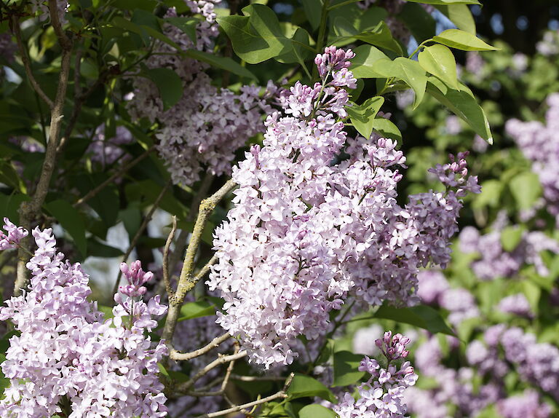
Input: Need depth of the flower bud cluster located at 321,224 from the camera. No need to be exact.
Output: Approximately 533 millimeters.
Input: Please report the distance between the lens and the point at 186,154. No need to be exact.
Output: That's 669 millimeters.
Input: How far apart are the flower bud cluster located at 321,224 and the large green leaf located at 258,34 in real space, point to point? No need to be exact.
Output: It comes to 130 millimeters.
